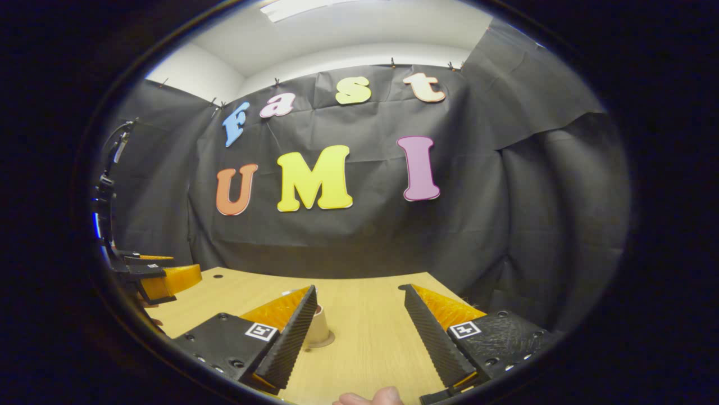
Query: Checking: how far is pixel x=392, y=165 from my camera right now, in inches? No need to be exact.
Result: Approximately 30 inches.
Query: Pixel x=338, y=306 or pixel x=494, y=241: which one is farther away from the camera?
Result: Pixel x=494, y=241 sits farther back.
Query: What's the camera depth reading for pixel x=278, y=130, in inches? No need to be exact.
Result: Looks like 34 inches.
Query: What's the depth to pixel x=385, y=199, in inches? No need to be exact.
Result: 29 inches from the camera.
